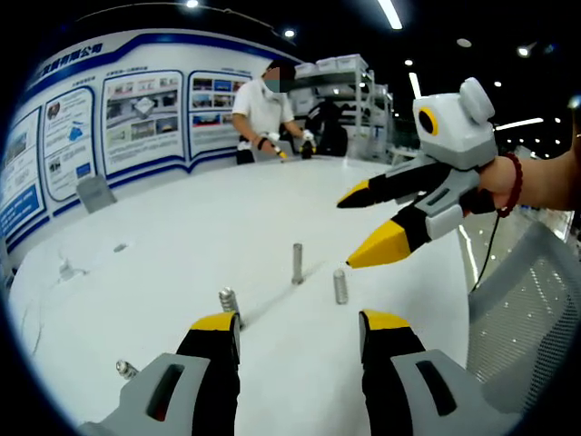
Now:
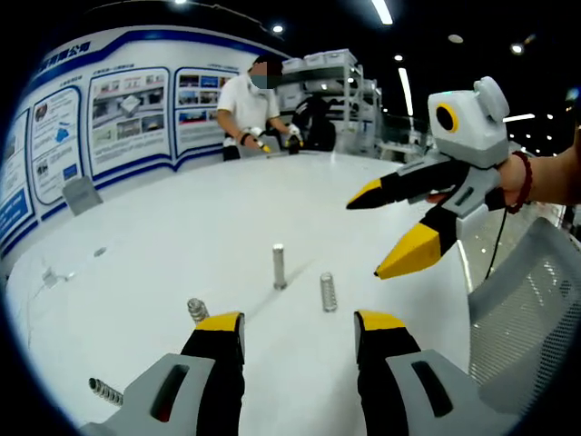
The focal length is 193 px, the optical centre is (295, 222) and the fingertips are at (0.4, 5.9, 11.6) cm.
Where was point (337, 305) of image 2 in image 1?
[348, 299]
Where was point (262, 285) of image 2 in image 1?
[280, 280]
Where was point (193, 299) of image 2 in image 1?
[223, 288]
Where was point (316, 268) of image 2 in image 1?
[330, 265]
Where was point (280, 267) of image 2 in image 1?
[298, 263]
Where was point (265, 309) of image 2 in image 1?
[281, 303]
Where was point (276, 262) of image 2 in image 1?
[295, 259]
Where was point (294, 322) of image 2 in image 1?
[309, 314]
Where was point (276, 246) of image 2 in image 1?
[295, 243]
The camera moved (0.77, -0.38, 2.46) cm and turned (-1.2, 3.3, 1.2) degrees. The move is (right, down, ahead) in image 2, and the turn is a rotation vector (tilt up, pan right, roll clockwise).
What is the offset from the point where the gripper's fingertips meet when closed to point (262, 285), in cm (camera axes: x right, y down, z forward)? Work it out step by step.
In image 1: (280, 280)
Lens distortion: small
Without the rotation = (280, 280) rotated by (1.2, -3.3, -1.2) degrees = (270, 276)
Shift in y = 276 - 285 = -9 px, too small to triangulate
Depth ≈ 22.8 cm
Right of the camera ≈ -4.1 cm
Down from the camera ≈ 7.8 cm
From the fingertips = (right, down, depth) - fingertips = (-4.1, 7.8, 22.8) - (0.4, 5.9, 11.6) = (-4.5, 1.9, 11.2) cm
Would closing now pinch that exact spot? no
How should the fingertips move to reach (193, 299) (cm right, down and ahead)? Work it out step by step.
In image 1: (223, 288)
Lens distortion: too large to triangulate
Depth ≈ 13.1 cm
Right of the camera ≈ -8.2 cm
Down from the camera ≈ 6.2 cm
From the fingertips = (right, down, depth) - fingertips = (-8.2, 6.2, 13.1) - (0.4, 5.9, 11.6) = (-8.6, 0.3, 1.5) cm
Would closing now pinch that exact spot? no
